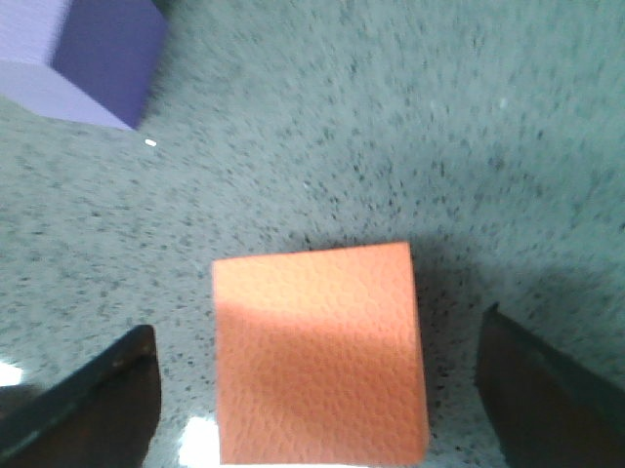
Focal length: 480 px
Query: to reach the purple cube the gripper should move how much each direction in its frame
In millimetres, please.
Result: left by 94; up by 64; forward by 103
